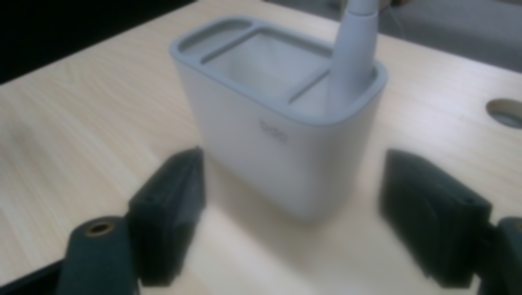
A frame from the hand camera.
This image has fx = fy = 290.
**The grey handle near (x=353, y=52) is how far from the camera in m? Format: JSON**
{"result_m": 0.152}

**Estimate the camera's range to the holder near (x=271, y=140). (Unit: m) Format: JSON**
{"result_m": 0.176}

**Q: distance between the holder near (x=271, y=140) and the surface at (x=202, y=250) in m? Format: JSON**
{"result_m": 0.109}

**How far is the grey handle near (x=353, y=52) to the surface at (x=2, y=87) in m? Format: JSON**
{"result_m": 0.483}

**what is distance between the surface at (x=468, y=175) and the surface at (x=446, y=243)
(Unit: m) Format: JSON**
{"result_m": 0.228}

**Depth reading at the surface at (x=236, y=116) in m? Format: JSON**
{"result_m": 0.191}

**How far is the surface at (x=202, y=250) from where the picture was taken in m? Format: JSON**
{"result_m": 0.223}

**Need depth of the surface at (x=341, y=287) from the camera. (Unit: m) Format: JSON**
{"result_m": 0.197}

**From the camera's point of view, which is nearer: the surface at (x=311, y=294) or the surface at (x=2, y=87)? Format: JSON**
{"result": "surface at (x=311, y=294)"}

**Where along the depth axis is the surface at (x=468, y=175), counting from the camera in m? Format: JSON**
{"result_m": 0.249}

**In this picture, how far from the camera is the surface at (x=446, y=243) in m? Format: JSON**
{"result_m": 0.068}

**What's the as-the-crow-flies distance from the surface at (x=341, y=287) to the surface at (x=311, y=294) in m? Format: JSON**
{"result_m": 0.022}

